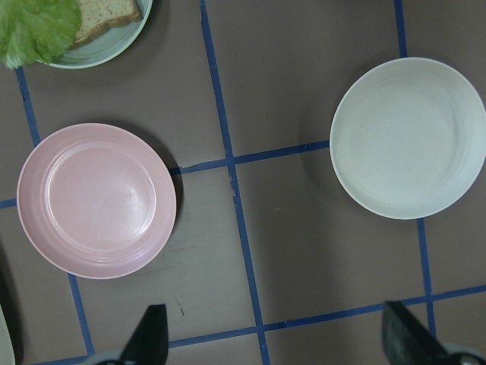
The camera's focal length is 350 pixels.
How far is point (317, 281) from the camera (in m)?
0.492
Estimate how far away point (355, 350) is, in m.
0.506
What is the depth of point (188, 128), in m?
0.464
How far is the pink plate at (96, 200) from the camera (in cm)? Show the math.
Actual size ~ 20.3 cm
Edge pixels: (17, 201), (175, 201)
Size in the image = 175 - 17 = 158 px
Distance from the camera = focal length * actual size / size in the image = 350 * 20.3 / 158 = 45.0 cm
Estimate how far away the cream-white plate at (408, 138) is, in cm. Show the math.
Actual size ~ 20.3 cm
Edge pixels: (407, 58), (407, 219)
Size in the image = 219 - 58 = 161 px
Distance from the camera = focal length * actual size / size in the image = 350 * 20.3 / 161 = 44.1 cm
